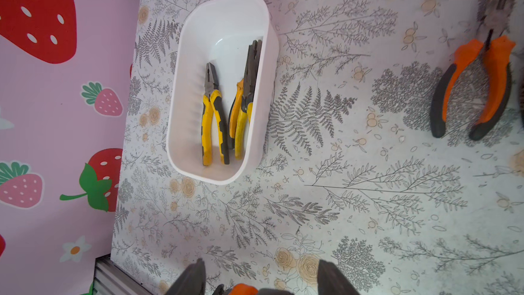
> Say someone nudges the orange-handled pliers at (493,25) straight toward the middle of the picture. Would it slide left or right? Return JSON.
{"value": "left"}
> Seen from the wrist camera, if the arm fetches the orange-handled pliers at (493,25) and brings it back to the gripper's starting point, is the trip back a move to the left? Return JSON.
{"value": "yes"}
